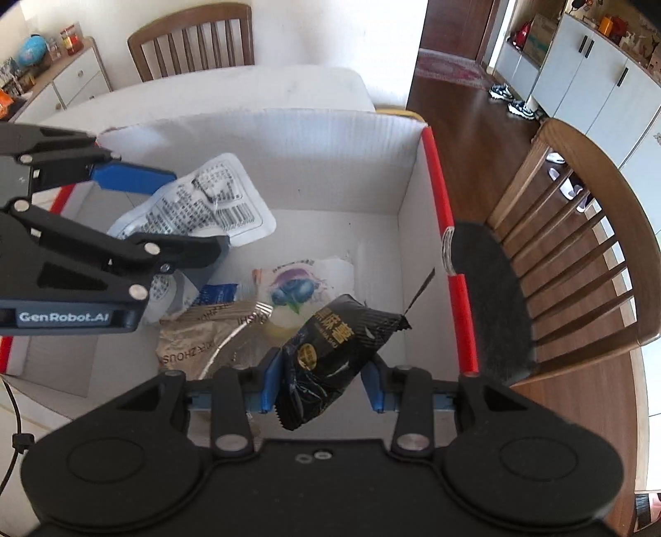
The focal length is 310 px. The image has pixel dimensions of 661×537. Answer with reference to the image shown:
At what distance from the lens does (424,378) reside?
8.9cm

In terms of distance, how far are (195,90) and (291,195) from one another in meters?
0.325

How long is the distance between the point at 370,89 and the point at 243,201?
1176 mm

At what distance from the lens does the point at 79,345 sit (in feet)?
0.639

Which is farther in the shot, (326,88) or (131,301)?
(326,88)

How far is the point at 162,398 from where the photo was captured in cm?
7.0

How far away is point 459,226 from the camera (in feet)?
2.227

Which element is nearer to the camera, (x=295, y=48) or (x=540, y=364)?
(x=540, y=364)

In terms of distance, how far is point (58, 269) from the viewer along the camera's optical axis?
0.238ft

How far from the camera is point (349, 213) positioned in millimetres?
280

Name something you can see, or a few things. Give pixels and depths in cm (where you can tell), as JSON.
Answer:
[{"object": "thin black cable", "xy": [18, 417]}, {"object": "blueberry-print wrapper", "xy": [298, 285], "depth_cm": 20.1}, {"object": "tan crumpled packet", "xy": [198, 335], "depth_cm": 18.6}, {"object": "small blue packet", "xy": [219, 293], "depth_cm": 22.7}]

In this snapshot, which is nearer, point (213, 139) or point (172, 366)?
point (172, 366)

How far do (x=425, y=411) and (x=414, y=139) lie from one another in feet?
0.631

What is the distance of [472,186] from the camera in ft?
4.409

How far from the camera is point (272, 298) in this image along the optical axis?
205 mm

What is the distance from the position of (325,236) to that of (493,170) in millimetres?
1570

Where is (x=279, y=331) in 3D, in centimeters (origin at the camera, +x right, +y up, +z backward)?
(-2.9, -3.1, -19.7)

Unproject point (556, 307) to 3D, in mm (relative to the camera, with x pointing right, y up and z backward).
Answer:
(477, -50, -497)
